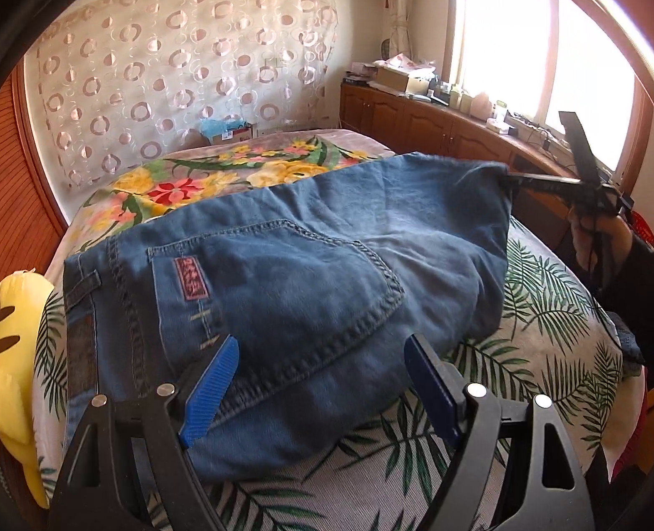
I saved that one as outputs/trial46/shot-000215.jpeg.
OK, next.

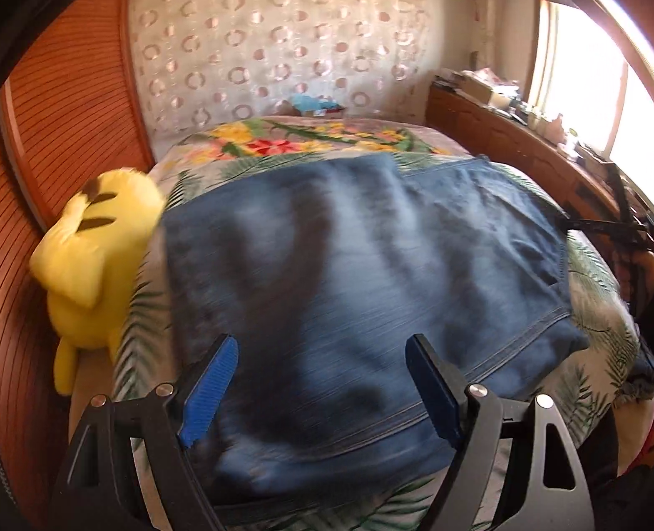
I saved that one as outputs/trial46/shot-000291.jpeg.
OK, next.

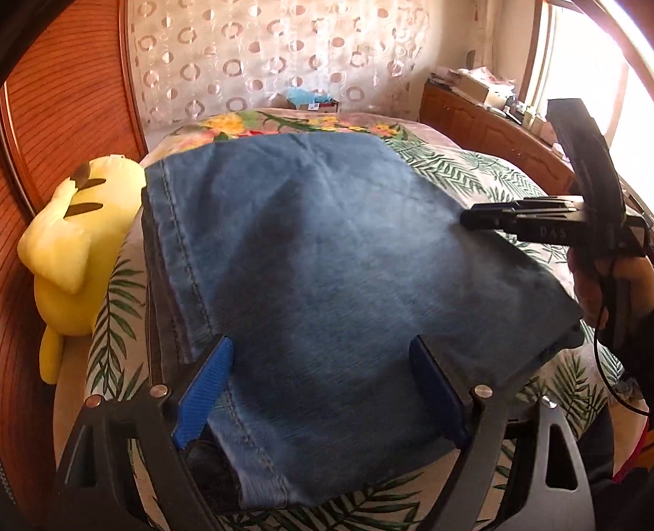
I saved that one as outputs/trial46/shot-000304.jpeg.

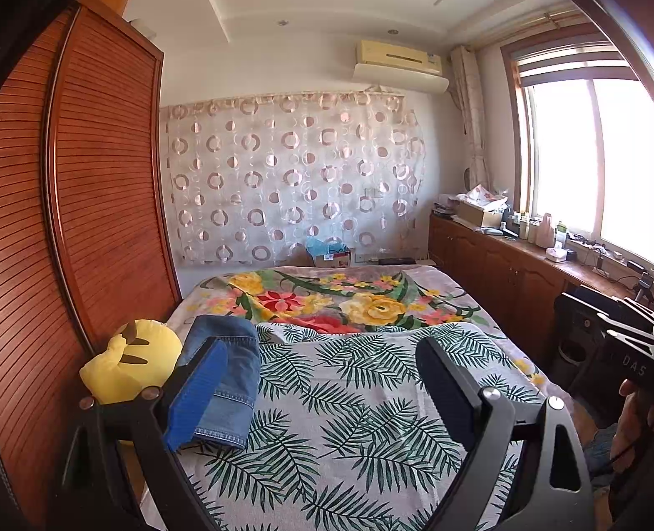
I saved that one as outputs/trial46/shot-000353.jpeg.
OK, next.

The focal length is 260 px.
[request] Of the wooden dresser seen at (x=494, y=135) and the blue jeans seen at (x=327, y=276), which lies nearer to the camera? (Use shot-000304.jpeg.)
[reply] Weighing the wooden dresser seen at (x=494, y=135) against the blue jeans seen at (x=327, y=276) for camera distance, the nearer is the blue jeans.
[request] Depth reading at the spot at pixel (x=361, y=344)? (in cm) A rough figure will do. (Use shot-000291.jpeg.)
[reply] The spot at pixel (x=361, y=344) has a depth from the camera of 13 centimeters.
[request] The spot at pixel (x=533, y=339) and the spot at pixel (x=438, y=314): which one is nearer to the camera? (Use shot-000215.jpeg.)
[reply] Looking at the spot at pixel (x=533, y=339) and the spot at pixel (x=438, y=314), the camera sits closer to the spot at pixel (x=438, y=314).
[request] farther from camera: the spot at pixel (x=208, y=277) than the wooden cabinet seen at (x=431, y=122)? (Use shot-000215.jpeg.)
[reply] no
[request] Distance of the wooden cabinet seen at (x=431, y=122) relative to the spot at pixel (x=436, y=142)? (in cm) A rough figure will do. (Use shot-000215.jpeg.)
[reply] Straight-line distance, the spot at pixel (x=436, y=142) to the wooden cabinet seen at (x=431, y=122): 13 centimeters.
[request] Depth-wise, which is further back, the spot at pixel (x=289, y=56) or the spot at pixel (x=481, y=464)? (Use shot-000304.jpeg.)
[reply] Comparing how far the spot at pixel (x=289, y=56) and the spot at pixel (x=481, y=464) are from the camera, the farther is the spot at pixel (x=289, y=56).
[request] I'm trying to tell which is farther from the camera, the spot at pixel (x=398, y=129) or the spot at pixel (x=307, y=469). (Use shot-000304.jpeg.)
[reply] From the camera's viewpoint, the farther of the spot at pixel (x=398, y=129) and the spot at pixel (x=307, y=469) is the spot at pixel (x=398, y=129).
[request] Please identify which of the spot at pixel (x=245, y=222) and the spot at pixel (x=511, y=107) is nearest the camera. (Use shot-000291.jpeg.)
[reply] Comparing the spot at pixel (x=245, y=222) with the spot at pixel (x=511, y=107), the nearer to the camera is the spot at pixel (x=245, y=222).
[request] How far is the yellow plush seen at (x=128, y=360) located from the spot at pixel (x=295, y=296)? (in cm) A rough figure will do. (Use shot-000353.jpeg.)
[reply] The distance of the yellow plush seen at (x=128, y=360) from the spot at pixel (x=295, y=296) is about 90 centimeters.
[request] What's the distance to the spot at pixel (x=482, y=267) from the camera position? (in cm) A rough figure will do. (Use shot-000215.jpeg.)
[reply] The camera depth at the spot at pixel (x=482, y=267) is 19 centimeters.
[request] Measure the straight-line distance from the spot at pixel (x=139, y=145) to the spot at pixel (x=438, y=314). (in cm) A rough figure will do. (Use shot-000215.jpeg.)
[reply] The straight-line distance between the spot at pixel (x=139, y=145) and the spot at pixel (x=438, y=314) is 198 centimeters.
